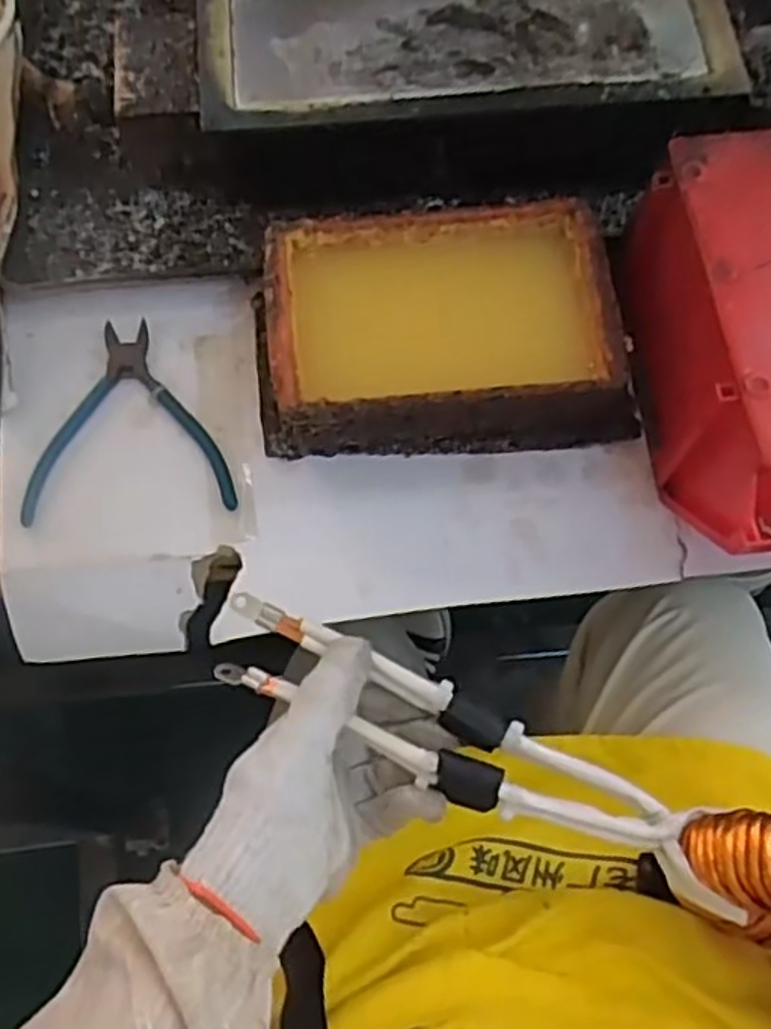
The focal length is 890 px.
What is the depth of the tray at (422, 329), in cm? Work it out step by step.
Opposite edges: (256, 349), (621, 319)
True size parallel to the image plane: about 22.6 cm
Size in pixels = sqrt((621 - 256)^2 + (349 - 319)^2) = 366 px
Depth = focal length * true size / size in pixels = 890 * 22.6 / 366 = 55.0 cm
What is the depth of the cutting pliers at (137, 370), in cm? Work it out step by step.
Opposite edges: (21, 501), (239, 501)
True size parallel to the image plane: about 13.7 cm
Size in pixels = 239 - 21 = 218 px
Depth = focal length * true size / size in pixels = 890 * 13.7 / 218 = 55.9 cm
